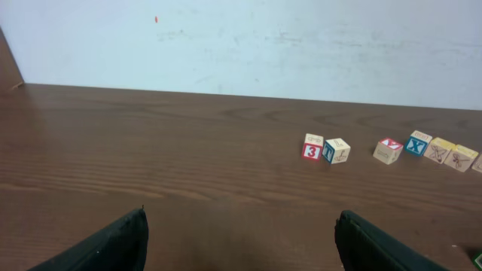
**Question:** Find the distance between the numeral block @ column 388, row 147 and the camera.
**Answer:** 397 millimetres.

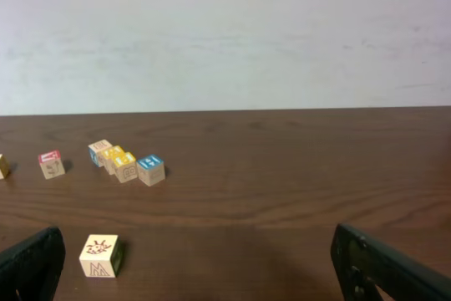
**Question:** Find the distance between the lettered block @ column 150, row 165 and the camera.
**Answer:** 379 millimetres.

